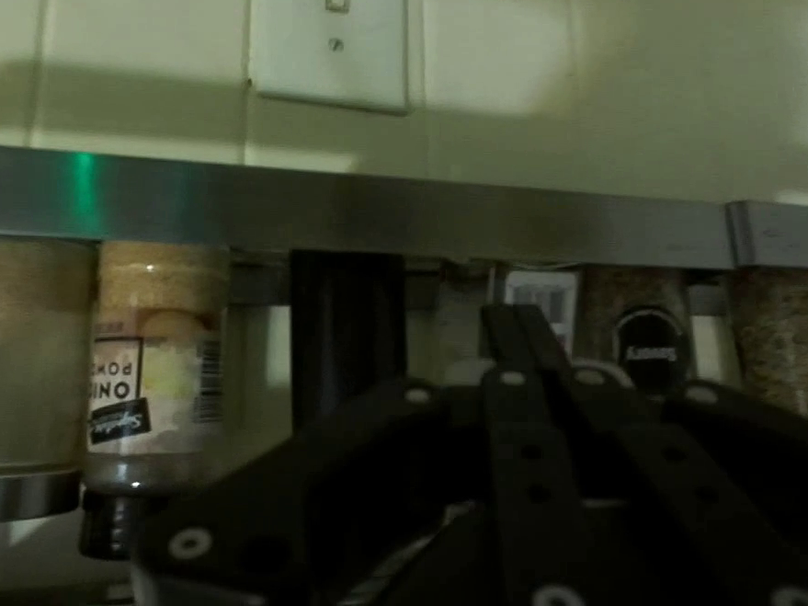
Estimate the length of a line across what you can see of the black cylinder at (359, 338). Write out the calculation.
Real size ≈ 3.4 cm
Edges: (291, 340), (405, 338)
Apparent size = √((405 − 291)² + (340 − 338)²) = 114 px
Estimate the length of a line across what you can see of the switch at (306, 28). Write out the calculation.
Real size ≈ 7.3 cm
Edges: (251, 28), (405, 28)
Apparent size = 405 − 251 = 154 px
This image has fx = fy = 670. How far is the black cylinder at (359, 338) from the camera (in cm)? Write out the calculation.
Depth = focal length × real size ÷ apparent size = 670 × 3.4 ÷ 114 = 20.0 cm
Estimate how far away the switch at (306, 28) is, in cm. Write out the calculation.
Depth = focal length × real size ÷ apparent size = 670 × 7.3 ÷ 154 = 31.8 cm
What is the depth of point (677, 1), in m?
0.382
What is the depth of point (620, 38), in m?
0.362
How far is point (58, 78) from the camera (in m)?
0.271
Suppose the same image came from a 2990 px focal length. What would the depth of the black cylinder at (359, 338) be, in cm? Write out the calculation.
Depth = focal length × real size ÷ apparent size = 2990 × 3.4 ÷ 114 = 89.2 cm
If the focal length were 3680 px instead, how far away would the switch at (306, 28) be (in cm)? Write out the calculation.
Depth = focal length × real size ÷ apparent size = 3680 × 7.3 ÷ 154 = 174.4 cm
